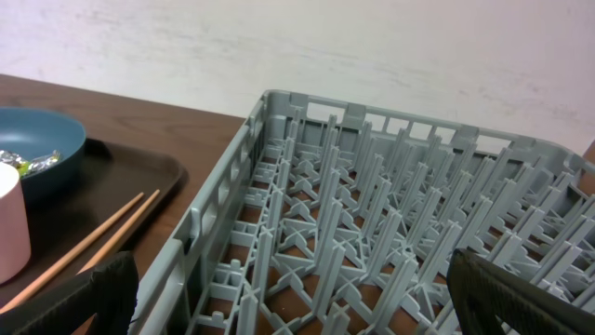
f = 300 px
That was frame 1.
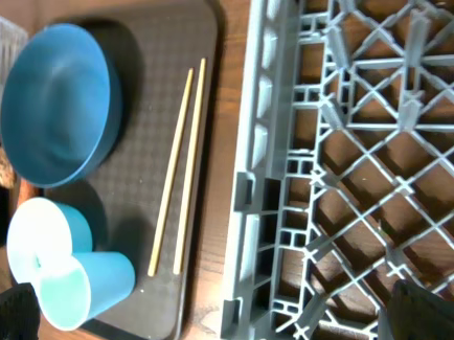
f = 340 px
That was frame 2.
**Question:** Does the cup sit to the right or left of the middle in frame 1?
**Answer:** left

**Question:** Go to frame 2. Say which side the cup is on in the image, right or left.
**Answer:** left

